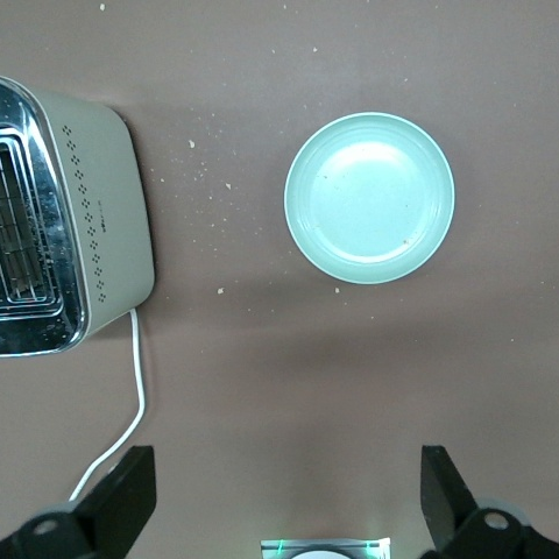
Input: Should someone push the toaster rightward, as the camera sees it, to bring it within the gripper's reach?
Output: Yes
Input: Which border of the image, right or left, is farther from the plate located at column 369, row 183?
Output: Left
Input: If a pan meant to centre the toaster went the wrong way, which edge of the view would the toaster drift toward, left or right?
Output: Left
